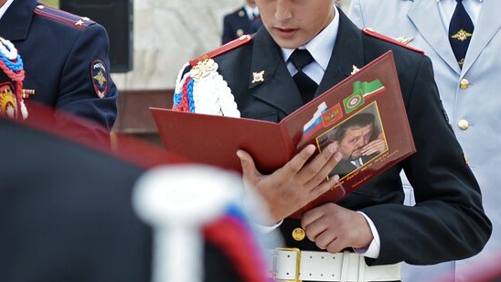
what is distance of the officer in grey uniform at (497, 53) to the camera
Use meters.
4.41

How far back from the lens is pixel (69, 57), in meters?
4.65

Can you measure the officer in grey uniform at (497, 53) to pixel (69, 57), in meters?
0.95

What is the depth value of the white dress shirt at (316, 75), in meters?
3.85

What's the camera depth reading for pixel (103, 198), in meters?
1.97

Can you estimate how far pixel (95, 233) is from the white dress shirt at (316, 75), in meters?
1.91

